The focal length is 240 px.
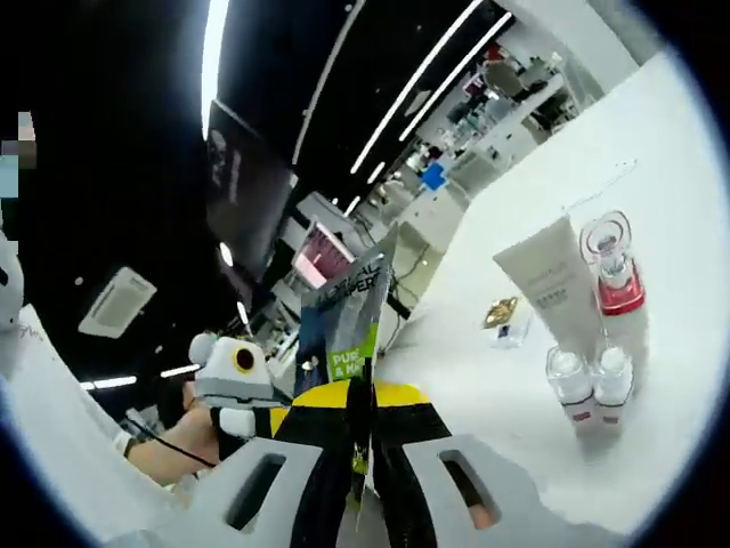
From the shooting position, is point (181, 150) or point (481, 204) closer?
point (481, 204)

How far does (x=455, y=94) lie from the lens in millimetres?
3801

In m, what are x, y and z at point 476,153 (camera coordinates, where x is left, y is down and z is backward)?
(-0.931, -0.983, -1.615)

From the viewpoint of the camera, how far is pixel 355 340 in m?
0.127

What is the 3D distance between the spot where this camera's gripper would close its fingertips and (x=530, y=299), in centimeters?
11.7

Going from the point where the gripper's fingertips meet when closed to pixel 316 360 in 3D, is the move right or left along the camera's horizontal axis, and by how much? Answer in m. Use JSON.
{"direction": "left", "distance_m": 0.041}

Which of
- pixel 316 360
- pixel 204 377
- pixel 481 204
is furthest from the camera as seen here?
pixel 481 204

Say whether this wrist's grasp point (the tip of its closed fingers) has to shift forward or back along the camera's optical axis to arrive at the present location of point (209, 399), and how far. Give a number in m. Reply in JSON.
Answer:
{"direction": "forward", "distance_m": 0.045}

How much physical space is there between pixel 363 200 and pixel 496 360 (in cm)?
529.8

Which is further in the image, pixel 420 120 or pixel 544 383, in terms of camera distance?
pixel 420 120

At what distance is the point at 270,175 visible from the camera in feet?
1.525

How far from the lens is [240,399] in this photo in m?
0.193

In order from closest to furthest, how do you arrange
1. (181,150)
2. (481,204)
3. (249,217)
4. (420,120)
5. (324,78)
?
(249,217)
(481,204)
(181,150)
(324,78)
(420,120)

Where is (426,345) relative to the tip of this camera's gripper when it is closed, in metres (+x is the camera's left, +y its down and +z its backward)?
(-0.135, 0.102, -0.386)

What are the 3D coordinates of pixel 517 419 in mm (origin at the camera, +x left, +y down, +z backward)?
(-179, 165, -196)

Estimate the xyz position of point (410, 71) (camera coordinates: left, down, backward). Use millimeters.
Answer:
(-929, -3855, -3290)

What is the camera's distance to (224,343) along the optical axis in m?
0.212

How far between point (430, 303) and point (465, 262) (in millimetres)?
159

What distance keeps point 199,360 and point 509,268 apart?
0.293 meters

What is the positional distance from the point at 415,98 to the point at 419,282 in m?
4.276

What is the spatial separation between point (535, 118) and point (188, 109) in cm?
348.9

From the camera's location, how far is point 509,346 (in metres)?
0.300

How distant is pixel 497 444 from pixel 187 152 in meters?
2.830

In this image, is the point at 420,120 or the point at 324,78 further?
the point at 420,120

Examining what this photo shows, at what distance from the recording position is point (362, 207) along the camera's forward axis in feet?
17.341

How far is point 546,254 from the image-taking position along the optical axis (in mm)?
115

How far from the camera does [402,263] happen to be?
3835 mm
